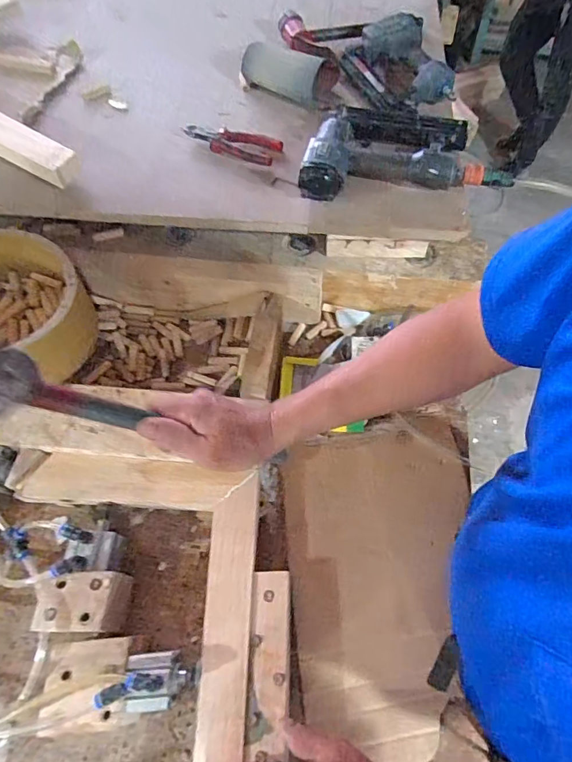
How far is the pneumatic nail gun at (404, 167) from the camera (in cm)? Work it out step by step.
Endpoints: (298, 190), (508, 175)
Actual size ≈ 33.0 cm
Apparent size = √((508 − 298)² + (190 − 175)²) = 211 px
Focal length ≈ 460 px
Distance from the camera = focal length × actual size / apparent size = 460 × 33.0 / 211 = 71.9 cm
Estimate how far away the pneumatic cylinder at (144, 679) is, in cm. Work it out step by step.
Endpoints: (96, 692), (194, 683)
Actual size ≈ 10.6 cm
Apparent size = √((194 − 96)² + (692 − 683)²) = 98 px
Distance from the camera = focal length × actual size / apparent size = 460 × 10.6 / 98 = 49.8 cm
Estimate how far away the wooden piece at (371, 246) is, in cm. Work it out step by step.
Endpoints: (325, 246), (430, 250)
Actual size ≈ 16.7 cm
Apparent size = √((430 − 325)² + (250 − 246)²) = 105 px
Distance from the camera = focal length × actual size / apparent size = 460 × 16.7 / 105 = 73.2 cm
